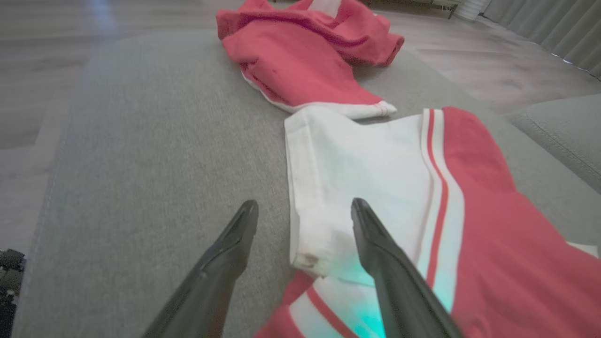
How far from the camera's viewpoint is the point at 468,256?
13.0 cm

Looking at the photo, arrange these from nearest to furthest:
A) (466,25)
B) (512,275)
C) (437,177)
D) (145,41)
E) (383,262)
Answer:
(383,262), (512,275), (437,177), (145,41), (466,25)

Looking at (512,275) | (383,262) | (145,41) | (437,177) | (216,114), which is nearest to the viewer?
(383,262)

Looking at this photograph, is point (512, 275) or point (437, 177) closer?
point (512, 275)

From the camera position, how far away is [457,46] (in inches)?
74.31

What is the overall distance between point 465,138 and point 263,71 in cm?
16.9

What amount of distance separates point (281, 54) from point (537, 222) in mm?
244

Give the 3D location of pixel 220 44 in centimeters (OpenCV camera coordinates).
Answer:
(-10.1, -18.1, 28.9)

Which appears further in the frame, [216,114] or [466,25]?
[466,25]

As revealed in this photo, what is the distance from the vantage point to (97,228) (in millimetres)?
131

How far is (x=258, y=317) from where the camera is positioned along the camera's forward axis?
0.345 ft

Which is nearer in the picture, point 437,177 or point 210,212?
point 210,212

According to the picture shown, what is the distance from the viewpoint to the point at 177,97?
21.0 centimetres

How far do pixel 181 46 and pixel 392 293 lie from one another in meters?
0.340

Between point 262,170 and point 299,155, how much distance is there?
2.7 cm

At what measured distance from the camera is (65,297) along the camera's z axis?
10.9cm

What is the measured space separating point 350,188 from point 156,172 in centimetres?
13.0

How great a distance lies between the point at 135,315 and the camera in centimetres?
10.5

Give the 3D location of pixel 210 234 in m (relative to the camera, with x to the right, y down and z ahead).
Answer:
(-0.050, 0.026, 0.129)

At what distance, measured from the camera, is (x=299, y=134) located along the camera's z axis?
168 millimetres

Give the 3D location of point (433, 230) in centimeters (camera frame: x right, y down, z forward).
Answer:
(7.8, 2.5, 13.5)

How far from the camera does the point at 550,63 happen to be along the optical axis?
2256 millimetres

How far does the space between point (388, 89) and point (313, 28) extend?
107mm
